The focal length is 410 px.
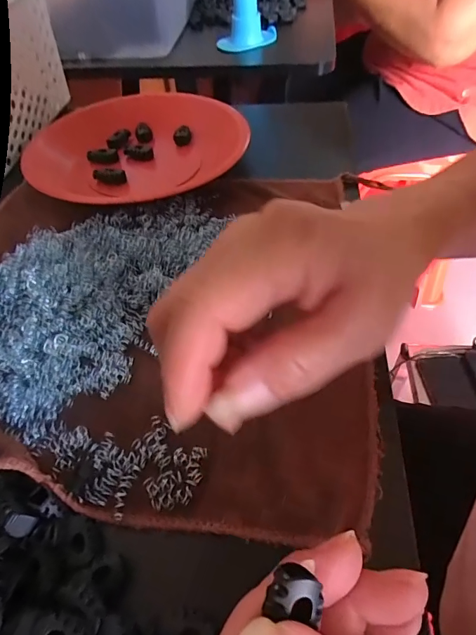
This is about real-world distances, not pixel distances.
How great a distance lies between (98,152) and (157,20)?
0.300 m

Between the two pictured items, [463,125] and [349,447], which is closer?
[349,447]

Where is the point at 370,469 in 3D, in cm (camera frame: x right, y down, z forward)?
(6.5, 7.5, 20.2)

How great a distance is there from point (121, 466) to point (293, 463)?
0.279ft

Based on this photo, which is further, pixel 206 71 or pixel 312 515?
pixel 206 71

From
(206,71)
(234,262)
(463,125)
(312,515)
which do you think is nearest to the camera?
(234,262)

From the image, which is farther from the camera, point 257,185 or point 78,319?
point 257,185

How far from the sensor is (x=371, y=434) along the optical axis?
21.3cm

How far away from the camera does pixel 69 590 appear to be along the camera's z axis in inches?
6.49

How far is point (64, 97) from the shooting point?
46.1 cm

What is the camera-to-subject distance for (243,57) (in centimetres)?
59.0

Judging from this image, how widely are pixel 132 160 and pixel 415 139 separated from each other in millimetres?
653

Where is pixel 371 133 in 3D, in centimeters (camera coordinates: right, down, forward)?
(26.6, -36.6, 81.9)

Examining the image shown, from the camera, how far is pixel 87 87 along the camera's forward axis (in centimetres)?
58.4

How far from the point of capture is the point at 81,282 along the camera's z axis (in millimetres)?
264

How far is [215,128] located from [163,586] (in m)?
0.366

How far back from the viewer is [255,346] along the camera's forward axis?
0.145 metres

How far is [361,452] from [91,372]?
0.153 metres

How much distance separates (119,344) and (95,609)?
0.434 ft

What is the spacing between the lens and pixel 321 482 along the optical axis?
19.8 centimetres

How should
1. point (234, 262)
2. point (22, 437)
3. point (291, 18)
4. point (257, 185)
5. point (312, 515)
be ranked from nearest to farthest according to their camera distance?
point (234, 262) → point (312, 515) → point (22, 437) → point (257, 185) → point (291, 18)

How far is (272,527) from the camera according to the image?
187 millimetres

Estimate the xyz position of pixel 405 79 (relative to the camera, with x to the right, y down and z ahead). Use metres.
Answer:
(0.317, -0.450, 0.780)
